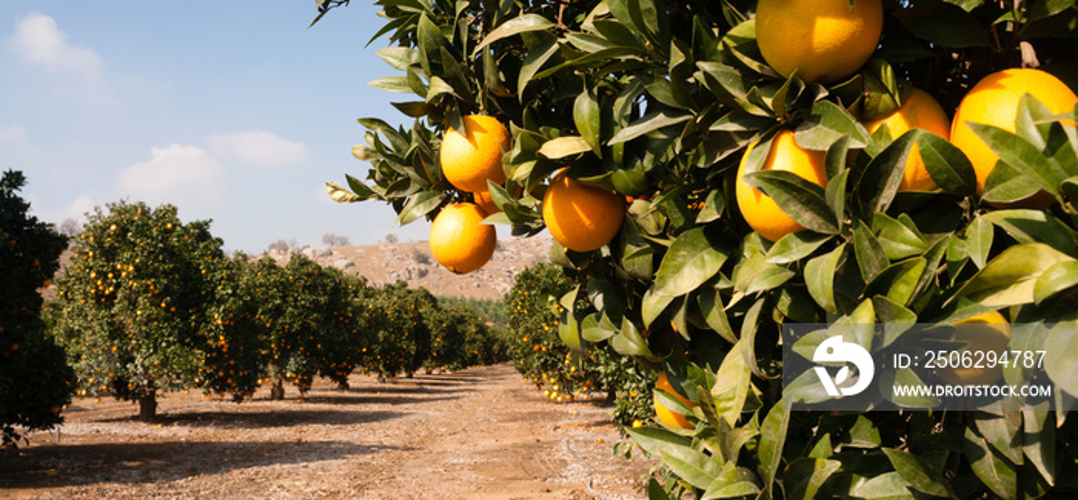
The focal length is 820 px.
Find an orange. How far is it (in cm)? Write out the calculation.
Position in the image: (764, 203)
Endpoints: (753, 228), (800, 146)
Size in the image = √((800 − 753)² + (228 − 146)²) = 95 px
True size ≈ 6.7 cm
Distance = focal length × true size ÷ size in the image = 820 × 6.7 ÷ 95 = 57.8 cm
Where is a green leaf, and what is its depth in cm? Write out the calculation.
Position in the image: (1012, 276)
Endpoints: (952, 299), (1058, 251)
Size in the image = √((1058 − 952)² + (299 − 251)²) = 116 px
True size ≈ 7.6 cm
Distance = focal length × true size ÷ size in the image = 820 × 7.6 ÷ 116 = 53.7 cm
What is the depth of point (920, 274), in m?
0.544
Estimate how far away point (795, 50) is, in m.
0.572
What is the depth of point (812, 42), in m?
0.568
